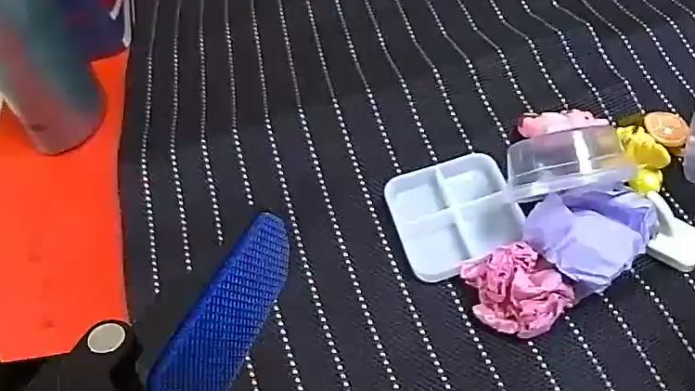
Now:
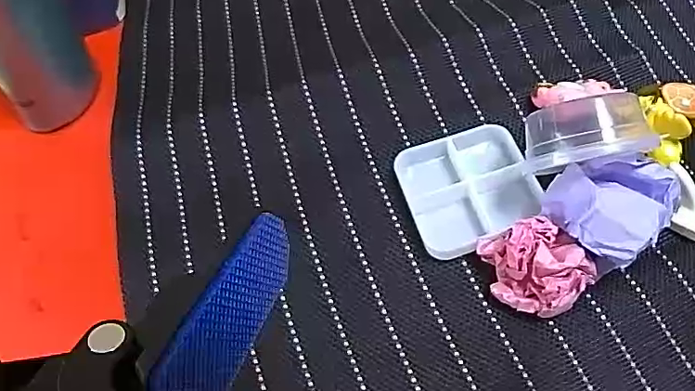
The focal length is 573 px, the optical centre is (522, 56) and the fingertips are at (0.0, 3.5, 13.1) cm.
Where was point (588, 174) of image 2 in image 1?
[567, 202]
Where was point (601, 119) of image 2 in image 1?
[579, 151]
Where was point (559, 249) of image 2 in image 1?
[538, 274]
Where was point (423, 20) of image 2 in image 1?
[416, 52]
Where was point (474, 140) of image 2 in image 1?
[462, 168]
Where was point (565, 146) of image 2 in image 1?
[545, 176]
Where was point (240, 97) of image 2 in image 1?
[241, 125]
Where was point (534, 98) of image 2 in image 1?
[520, 128]
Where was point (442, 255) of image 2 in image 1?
[428, 278]
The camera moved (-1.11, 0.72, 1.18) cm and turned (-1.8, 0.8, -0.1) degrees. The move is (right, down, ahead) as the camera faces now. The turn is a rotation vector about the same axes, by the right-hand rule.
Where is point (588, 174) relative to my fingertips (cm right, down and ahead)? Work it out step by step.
Same point in image 1: (567, 202)
Lens distortion: small
Corrected for the turn = (567, 202) rotated by (1.8, -0.8, 0.1) degrees = (558, 183)
Disparity in x = 558 - 588 = -30 px
Pixels from centre = 558 - 522 = 36 px
Depth = (focal length * move right - pixels from centre * move ahead) / disparity = (573 * (-1.11) - 36 * 1.18) / (-30) = (-636.03 - 42.48) / (-30) = -678.51 / (-30) = 22.6 cm
Right of the camera = (x - centre x) * depth / focal length = (588 - 522) * 22.6 / 573 = 2.6 cm
Down from the camera = (y - centre y) * depth / focal length = (174 - 56) * 22.6 / 573 = 4.7 cm
From the fingertips = (right, down, depth) - fingertips = (2.6, 4.7, 22.6) - (0.0, 3.5, 13.1) = (2.6, 1.2, 9.5) cm
Between the fingers? no
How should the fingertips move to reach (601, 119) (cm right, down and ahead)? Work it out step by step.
Same point in image 1: (579, 151)
Lens distortion: small
Corrected for the turn = (579, 151) rotated by (1.8, -0.8, 0.1) degrees = (571, 133)
Disparity in x = 571 - 601 = -30 px
Pixels from centre = 571 - 522 = 49 px
Depth = (focal length * move right - pixels from centre * move ahead) / disparity = (573 * (-1.11) - 49 * 1.18) / (-30) = (-636.03 - 57.82) / (-30) = -693.85 / (-30) = 23.1 cm
Right of the camera = (x - centre x) * depth / focal length = (601 - 522) * 23.1 / 573 = 3.2 cm
Down from the camera = (y - centre y) * depth / focal length = (119 - 56) * 23.1 / 573 = 2.5 cm
From the fingertips = (right, down, depth) - fingertips = (3.2, 2.5, 23.1) - (0.0, 3.5, 13.1) = (3.2, -1.0, 10.0) cm
Between the fingers? no
